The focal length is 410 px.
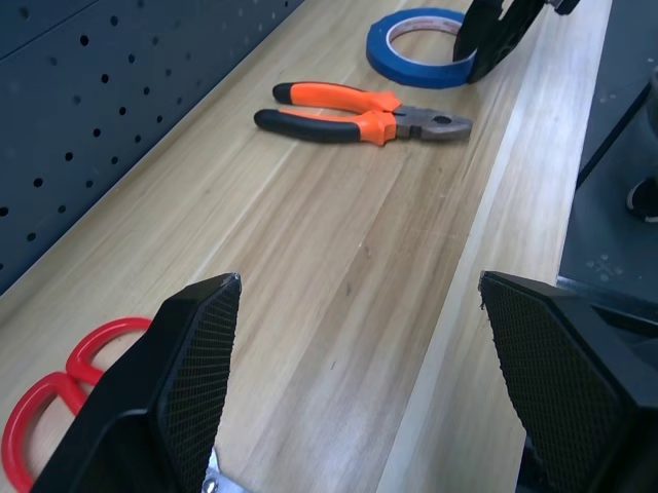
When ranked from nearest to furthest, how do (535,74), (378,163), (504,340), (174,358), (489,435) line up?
(174,358), (504,340), (489,435), (378,163), (535,74)

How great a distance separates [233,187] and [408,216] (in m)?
0.118

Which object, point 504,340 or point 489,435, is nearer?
point 504,340

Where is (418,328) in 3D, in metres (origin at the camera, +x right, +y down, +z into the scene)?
(0.047, 0.042, 0.213)

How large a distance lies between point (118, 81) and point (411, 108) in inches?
7.71

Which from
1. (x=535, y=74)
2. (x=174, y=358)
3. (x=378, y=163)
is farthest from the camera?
(x=535, y=74)

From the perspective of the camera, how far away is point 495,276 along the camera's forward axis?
0.338 ft

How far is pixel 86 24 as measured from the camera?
0.726 feet

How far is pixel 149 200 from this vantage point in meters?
0.272

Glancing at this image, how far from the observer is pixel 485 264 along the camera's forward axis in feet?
0.763

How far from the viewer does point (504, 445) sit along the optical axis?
180 mm

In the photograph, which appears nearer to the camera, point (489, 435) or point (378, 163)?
point (489, 435)

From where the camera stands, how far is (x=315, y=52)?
1.202 ft

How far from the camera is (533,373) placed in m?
0.080

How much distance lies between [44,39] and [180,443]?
23.2 cm

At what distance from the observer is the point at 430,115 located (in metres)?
0.284

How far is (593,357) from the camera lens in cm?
6.4

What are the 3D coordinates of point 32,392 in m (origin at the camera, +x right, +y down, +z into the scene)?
(-0.141, 0.069, 0.191)

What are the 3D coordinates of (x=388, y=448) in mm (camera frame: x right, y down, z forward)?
(26, 90, 182)

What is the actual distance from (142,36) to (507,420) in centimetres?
30.5

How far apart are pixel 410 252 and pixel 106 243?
0.618 ft

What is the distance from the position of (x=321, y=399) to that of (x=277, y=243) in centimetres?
9.6
